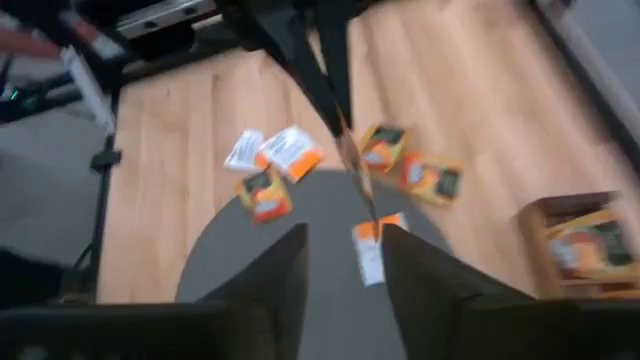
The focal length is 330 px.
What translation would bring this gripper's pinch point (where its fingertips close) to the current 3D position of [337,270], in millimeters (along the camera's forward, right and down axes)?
(297, 15, 92)

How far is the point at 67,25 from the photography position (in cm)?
52.0

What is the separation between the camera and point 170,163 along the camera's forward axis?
1.755 feet

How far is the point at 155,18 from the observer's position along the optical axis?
0.482 feet

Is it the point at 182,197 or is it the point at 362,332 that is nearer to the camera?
the point at 362,332

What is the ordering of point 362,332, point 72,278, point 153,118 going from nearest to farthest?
point 362,332
point 72,278
point 153,118

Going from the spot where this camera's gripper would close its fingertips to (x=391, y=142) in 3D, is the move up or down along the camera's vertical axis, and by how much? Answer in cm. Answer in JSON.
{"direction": "up", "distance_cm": 7.3}

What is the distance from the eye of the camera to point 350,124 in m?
0.14

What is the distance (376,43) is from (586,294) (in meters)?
0.44

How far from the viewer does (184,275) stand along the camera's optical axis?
451 mm

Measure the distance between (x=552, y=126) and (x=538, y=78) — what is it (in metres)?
0.08

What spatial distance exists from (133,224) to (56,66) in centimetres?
44.2

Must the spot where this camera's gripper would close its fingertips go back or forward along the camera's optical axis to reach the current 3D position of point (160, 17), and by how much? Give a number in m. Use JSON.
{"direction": "forward", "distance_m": 0.038}

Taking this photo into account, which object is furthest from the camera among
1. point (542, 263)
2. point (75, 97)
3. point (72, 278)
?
point (75, 97)

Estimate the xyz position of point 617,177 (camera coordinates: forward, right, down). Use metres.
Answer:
(0.375, 0.352, -0.005)

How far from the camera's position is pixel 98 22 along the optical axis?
0.14 meters

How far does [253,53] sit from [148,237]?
1.187ft

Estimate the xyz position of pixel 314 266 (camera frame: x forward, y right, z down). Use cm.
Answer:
(41.4, -0.3, 10.8)

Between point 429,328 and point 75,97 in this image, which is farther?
point 75,97

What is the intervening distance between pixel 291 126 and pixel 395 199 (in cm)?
19.8

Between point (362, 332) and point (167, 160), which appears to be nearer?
point (362, 332)

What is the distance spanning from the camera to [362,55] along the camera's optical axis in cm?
53.0

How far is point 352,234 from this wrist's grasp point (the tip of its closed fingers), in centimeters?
31.5

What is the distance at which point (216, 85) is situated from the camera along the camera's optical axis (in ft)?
1.90

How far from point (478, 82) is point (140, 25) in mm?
450

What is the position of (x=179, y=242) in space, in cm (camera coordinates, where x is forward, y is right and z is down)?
(47.4, -20.2, 8.9)

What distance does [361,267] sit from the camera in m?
0.40
